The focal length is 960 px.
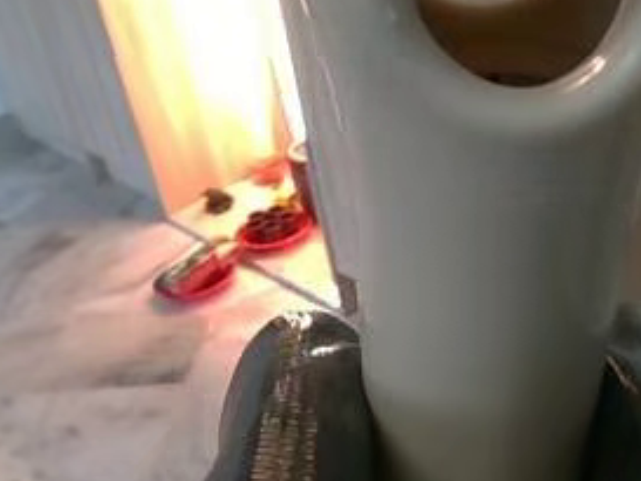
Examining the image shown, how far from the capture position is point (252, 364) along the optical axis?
8.7cm

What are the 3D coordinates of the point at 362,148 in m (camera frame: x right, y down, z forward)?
(0.003, -0.006, 0.068)

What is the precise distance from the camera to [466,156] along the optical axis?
0.208 ft

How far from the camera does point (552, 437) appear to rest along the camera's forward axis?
77mm

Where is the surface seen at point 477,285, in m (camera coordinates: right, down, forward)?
(0.011, 0.003, 0.068)

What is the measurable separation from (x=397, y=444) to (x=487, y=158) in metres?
0.027

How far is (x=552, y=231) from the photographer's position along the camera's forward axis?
6.6 cm

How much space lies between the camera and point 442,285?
6.9cm

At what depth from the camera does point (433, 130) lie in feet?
0.207

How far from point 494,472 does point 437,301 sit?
17mm

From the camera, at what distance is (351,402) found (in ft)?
0.256

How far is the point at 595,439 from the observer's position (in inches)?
3.24

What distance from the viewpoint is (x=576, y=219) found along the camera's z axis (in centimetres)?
6.6

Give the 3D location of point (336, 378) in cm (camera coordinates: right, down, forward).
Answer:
(0.1, 1.1, 7.9)
